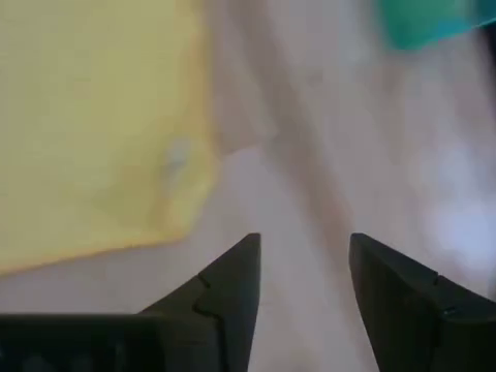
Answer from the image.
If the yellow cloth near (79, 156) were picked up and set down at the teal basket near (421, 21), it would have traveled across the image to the right.
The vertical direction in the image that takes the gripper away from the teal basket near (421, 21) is down.
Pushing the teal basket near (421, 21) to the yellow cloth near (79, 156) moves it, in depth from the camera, closer
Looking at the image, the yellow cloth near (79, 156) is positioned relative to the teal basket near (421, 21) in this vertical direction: down.
